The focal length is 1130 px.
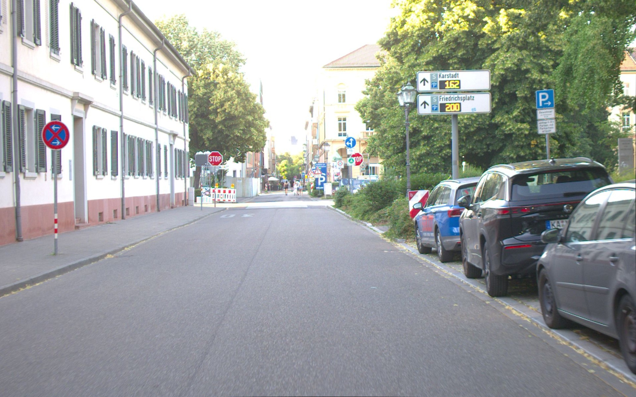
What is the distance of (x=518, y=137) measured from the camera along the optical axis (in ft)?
189

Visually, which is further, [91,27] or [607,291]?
[91,27]

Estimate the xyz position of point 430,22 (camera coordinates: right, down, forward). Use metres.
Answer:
(5.96, -8.87, 58.98)

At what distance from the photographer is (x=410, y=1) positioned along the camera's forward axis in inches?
2523

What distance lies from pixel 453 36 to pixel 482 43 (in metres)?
1.48

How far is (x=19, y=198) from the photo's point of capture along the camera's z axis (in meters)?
26.2

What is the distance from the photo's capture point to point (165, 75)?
179 feet

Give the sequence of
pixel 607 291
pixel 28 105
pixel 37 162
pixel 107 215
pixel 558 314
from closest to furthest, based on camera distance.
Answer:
1. pixel 607 291
2. pixel 558 314
3. pixel 28 105
4. pixel 37 162
5. pixel 107 215

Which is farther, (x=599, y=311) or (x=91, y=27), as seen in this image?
(x=91, y=27)

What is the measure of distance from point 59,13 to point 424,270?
16.4 m

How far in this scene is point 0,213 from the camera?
24439mm

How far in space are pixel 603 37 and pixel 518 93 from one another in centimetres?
2863

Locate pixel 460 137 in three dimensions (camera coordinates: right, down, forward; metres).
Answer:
(7.35, -2.90, 57.69)

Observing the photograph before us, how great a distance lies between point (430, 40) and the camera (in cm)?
6064

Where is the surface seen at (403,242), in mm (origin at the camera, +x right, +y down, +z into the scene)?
(2050, 1119, 26544)

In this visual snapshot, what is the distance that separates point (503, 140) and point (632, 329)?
164ft

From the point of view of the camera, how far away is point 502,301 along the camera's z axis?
1384 centimetres

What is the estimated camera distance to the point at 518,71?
56202 millimetres

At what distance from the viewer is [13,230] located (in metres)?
25.5

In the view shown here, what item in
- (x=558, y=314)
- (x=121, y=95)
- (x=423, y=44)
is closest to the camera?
(x=558, y=314)

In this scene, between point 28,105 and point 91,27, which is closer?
point 28,105

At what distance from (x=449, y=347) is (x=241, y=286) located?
610cm

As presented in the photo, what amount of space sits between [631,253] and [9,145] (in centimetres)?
1962
